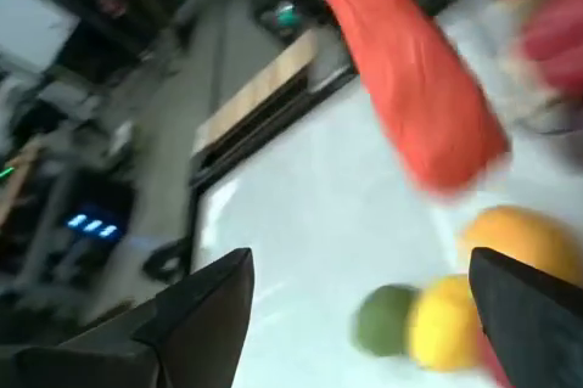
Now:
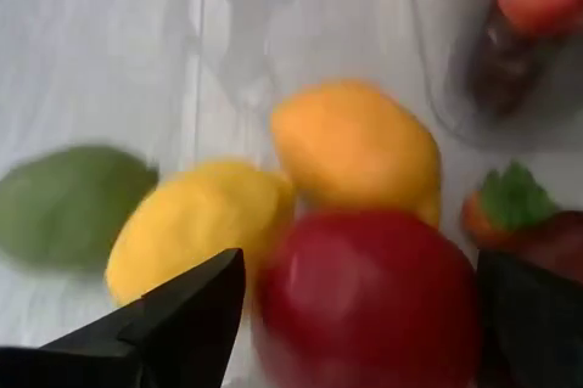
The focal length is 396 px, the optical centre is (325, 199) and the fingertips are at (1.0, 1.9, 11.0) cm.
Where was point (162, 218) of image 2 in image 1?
[437, 317]
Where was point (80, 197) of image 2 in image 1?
[388, 315]
